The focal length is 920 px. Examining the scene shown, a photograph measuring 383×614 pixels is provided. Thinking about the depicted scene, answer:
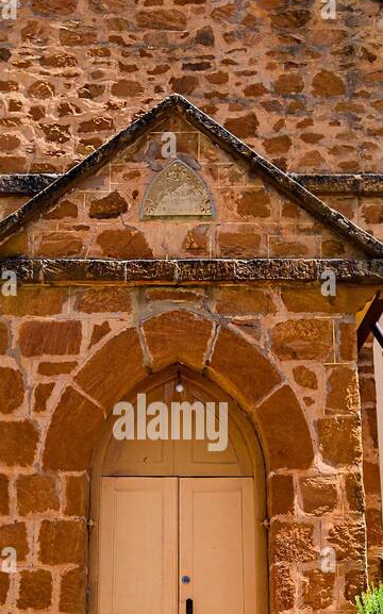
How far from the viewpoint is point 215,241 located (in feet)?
27.0

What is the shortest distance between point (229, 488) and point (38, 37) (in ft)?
19.5

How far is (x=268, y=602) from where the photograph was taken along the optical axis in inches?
296

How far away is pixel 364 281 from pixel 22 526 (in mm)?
3569

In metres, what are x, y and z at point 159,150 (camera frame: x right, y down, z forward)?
(-0.29, -1.35, 8.55)

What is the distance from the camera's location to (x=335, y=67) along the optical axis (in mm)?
11276

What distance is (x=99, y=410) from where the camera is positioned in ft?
25.8

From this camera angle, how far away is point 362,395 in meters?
9.86

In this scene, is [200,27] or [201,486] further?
[200,27]

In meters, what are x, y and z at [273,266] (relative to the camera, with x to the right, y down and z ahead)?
(0.70, -0.33, 8.12)

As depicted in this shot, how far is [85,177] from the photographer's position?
333 inches

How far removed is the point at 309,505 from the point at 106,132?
5320 millimetres

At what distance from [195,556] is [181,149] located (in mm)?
3641

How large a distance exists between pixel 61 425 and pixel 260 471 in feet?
6.24

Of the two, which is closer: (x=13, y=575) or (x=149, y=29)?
(x=13, y=575)

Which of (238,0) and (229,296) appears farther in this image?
(238,0)

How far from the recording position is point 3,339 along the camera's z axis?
26.3ft

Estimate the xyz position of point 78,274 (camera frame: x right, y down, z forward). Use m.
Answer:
(-0.97, -0.27, 8.07)

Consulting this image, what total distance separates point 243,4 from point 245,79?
3.09 ft

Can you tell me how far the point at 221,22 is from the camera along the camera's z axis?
452 inches

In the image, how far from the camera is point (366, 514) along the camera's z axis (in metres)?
9.36
